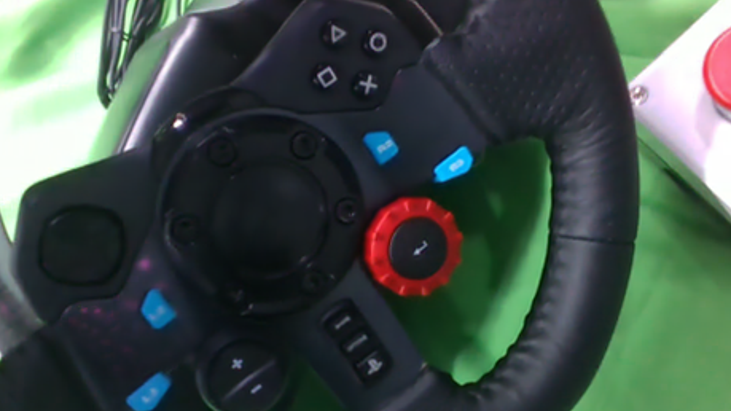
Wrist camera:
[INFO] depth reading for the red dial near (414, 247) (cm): 25.9
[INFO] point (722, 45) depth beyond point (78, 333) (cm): 3.4
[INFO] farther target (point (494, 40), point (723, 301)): point (723, 301)
